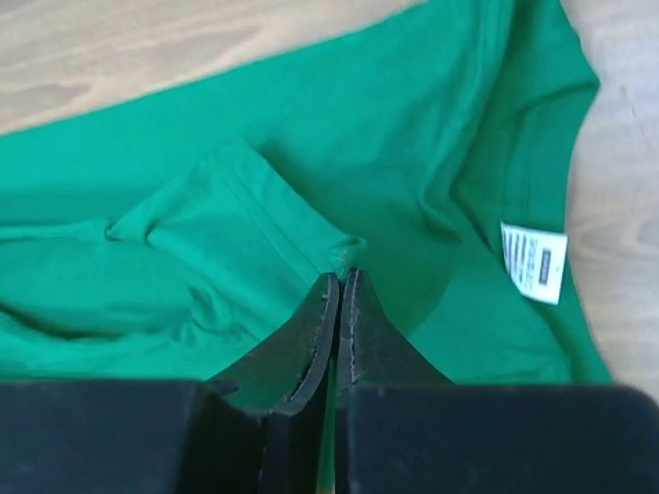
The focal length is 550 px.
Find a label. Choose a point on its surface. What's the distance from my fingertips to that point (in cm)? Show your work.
Where the fingertips would meet: pixel (344, 283), depth ≈ 14.9 cm
Label: pixel (533, 260), depth ≈ 24.6 cm
Forward = object depth − fingertip depth = 24.6 − 14.9 = 9.7 cm
Right of the fingertips ≈ 8.1 cm
Down from the fingertips ≈ 0.2 cm
Total distance = √(forward² + right² + down²) = √(9.7² + 8.1² + 0.2²) = 12.6 cm
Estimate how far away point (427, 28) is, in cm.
26.1
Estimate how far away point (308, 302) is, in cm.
11.8
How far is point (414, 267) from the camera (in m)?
0.268
